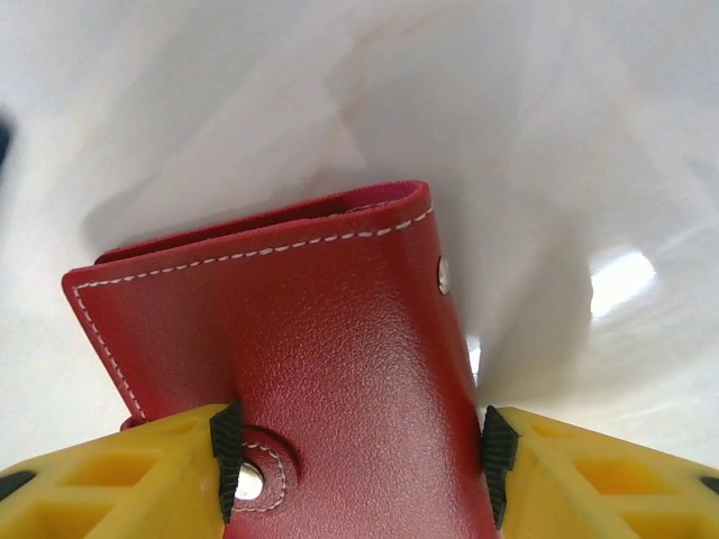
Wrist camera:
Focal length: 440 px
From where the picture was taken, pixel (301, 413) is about 3 inches away.
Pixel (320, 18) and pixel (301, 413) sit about 3 inches from each other.
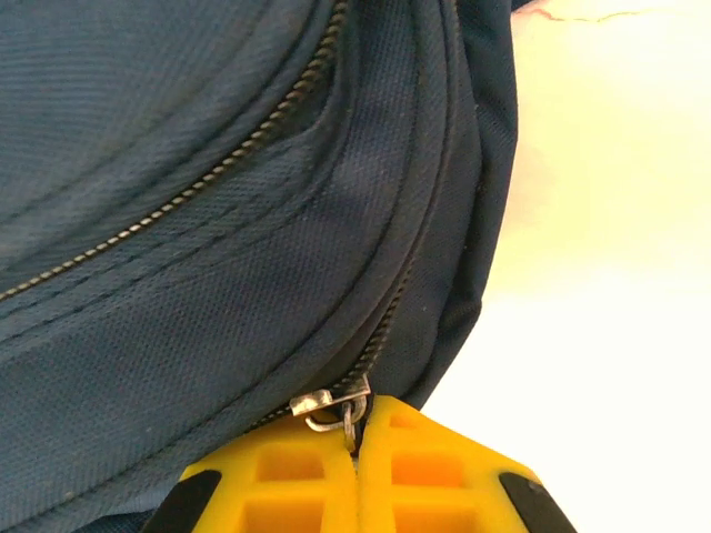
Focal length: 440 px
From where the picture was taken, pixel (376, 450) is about 3 inches away.
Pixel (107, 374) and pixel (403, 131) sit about 2 inches from each other.
